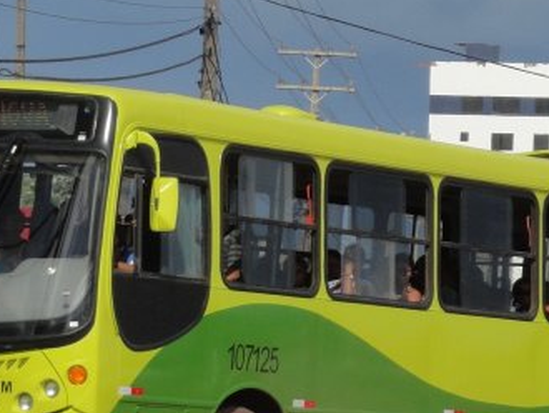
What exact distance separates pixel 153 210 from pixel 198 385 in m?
1.50

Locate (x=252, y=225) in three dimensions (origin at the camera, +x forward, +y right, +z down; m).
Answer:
(18.11, -0.16, 0.14)

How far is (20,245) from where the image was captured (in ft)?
55.3

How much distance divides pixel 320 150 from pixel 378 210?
2.63 feet

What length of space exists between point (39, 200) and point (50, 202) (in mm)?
116

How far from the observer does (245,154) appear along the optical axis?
18.1 meters

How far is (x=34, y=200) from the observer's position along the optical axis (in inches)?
669

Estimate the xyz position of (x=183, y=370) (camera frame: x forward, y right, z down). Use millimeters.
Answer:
(17466, -624, 1127)

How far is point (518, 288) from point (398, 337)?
1732 mm

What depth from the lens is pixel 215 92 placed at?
44.9 m

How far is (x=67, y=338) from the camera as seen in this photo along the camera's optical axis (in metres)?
16.6

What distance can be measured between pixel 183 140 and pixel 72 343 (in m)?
1.82

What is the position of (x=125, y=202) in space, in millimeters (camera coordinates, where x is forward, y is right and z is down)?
(16947, -993, -28)

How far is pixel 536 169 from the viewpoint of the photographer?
838 inches

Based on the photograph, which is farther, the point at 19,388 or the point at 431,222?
the point at 431,222

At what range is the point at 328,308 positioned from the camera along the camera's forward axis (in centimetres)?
1877

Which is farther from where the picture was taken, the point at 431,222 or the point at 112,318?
the point at 431,222

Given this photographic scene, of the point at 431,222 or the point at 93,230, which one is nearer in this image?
the point at 93,230

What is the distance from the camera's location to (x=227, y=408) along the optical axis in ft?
59.1

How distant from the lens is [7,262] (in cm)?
1681

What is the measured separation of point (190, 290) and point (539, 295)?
4.50 metres
